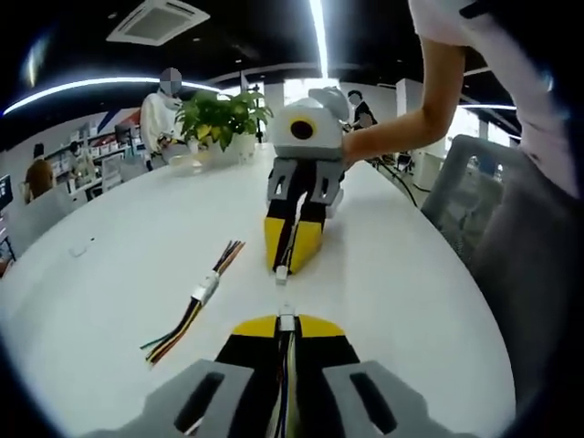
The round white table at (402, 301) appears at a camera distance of 13 cm.
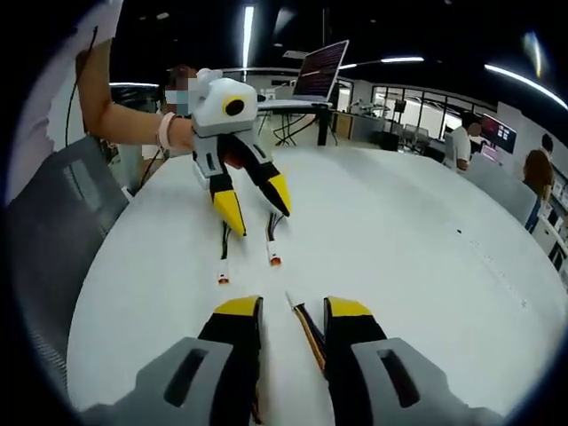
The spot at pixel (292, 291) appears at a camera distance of 16 cm.
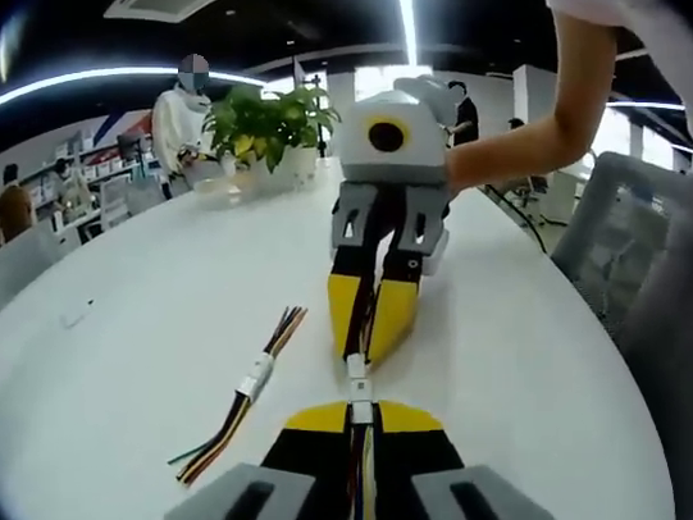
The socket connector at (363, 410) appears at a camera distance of 11 cm.
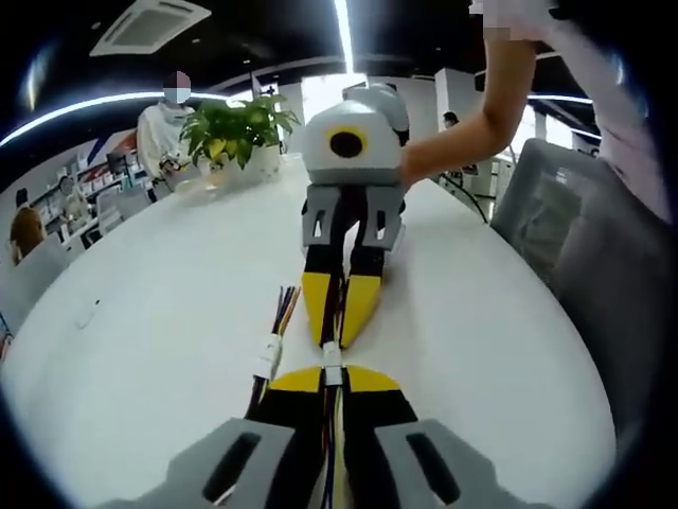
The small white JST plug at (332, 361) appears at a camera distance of 13 cm.
